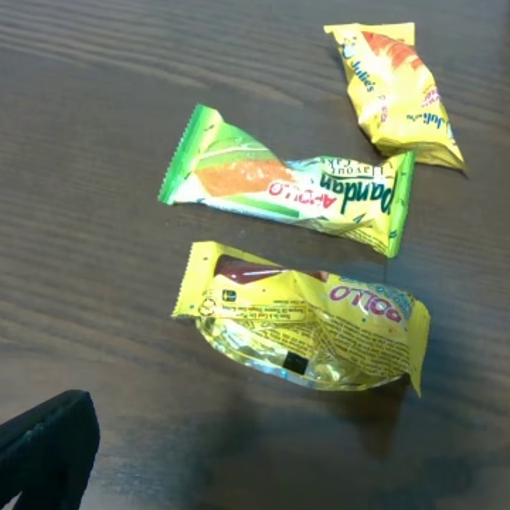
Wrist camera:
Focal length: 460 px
i need the depth for the crinkled yellow snack packet at x=326, y=330
Answer: Somewhere near 18.4 cm.
Hey, how wide's the crinkled yellow snack packet at x=326, y=330?
Answer: It's about 4.8 cm across.
From end to end, how long is the crinkled yellow snack packet at x=326, y=330?
Answer: 10.3 cm end to end.
